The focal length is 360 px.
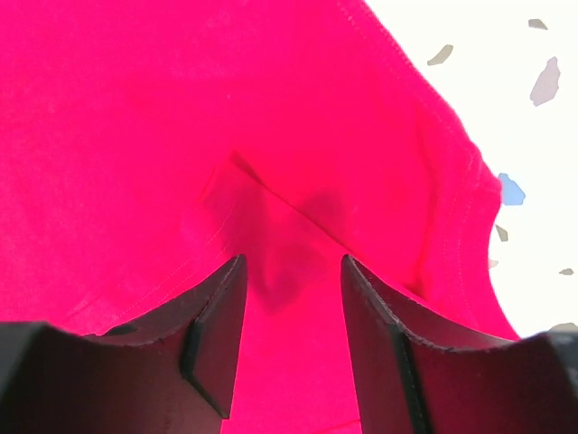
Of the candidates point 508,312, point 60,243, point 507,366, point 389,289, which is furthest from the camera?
point 508,312

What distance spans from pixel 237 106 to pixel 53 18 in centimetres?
8.7

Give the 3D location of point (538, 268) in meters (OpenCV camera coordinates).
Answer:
(0.136, 0.025, 0.197)

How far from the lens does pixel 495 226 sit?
190mm

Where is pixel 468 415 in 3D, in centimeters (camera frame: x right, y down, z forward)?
(2.4, 2.6, 4.8)

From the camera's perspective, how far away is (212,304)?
0.093 metres

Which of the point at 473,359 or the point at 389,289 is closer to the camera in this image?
the point at 473,359

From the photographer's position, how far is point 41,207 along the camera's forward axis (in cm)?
18.0

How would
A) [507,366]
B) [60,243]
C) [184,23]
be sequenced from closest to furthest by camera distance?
[507,366] → [184,23] → [60,243]

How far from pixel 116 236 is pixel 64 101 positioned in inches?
2.69

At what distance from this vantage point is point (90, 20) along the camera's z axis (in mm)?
155

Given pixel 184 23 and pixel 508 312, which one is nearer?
pixel 184 23

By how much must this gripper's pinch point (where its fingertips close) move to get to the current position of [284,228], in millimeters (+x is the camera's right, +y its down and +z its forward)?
(-4, -15, 33)

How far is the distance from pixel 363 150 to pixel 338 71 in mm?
38

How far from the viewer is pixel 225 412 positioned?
107mm

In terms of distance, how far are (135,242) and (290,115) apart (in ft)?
0.339

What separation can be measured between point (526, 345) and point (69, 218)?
0.203 m

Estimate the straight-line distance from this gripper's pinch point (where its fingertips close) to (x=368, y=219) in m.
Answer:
0.056

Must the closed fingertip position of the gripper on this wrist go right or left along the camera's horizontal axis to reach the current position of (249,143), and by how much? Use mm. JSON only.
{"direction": "left", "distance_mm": 21}

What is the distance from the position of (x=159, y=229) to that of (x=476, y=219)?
0.165 m

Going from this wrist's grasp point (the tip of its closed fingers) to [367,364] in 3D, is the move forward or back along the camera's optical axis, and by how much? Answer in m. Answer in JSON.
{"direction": "back", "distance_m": 0.051}

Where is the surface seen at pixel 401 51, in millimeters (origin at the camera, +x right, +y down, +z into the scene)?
(48, -79, 162)

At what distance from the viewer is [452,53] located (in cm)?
16.4

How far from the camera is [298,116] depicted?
0.553 feet

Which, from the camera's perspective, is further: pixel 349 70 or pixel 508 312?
pixel 508 312

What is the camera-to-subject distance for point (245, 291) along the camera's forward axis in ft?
0.481

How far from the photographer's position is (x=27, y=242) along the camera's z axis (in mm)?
186
